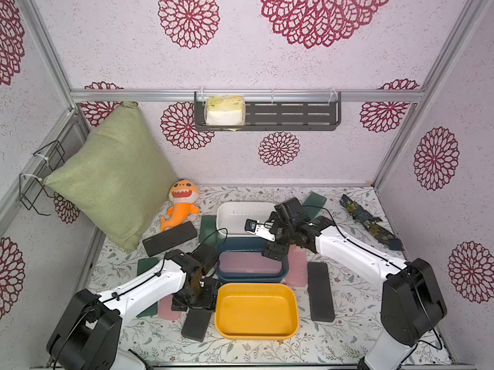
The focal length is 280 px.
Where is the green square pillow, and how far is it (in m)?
(116, 172), 0.593 m
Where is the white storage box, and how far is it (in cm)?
(231, 214), 112.6 cm
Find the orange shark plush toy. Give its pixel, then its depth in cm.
(182, 193), 110.0 cm
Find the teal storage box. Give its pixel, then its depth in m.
(236, 255), 1.024 m
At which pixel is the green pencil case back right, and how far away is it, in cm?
(313, 204), 117.8 cm
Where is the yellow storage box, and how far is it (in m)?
(270, 310), 0.878 m
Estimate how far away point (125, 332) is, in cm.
84.7
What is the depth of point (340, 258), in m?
0.588
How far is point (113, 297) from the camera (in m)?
0.473
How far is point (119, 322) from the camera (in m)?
0.434
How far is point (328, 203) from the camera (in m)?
1.183
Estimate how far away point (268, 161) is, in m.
1.204
